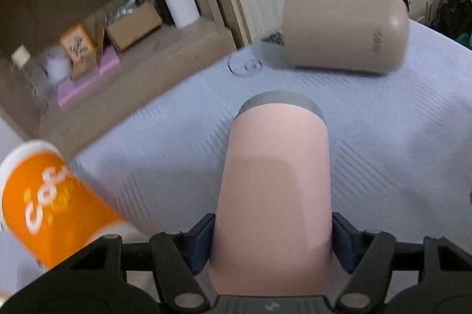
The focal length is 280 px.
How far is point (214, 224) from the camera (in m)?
0.13
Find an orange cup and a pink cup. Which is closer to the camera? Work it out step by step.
Orange cup: pixel (54, 215), depth ≈ 13.3 cm
Pink cup: pixel (271, 241), depth ≈ 11.0 cm
Depths: 11.0 < 13.3
Answer: pink cup
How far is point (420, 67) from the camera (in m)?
0.24
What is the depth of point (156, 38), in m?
0.55
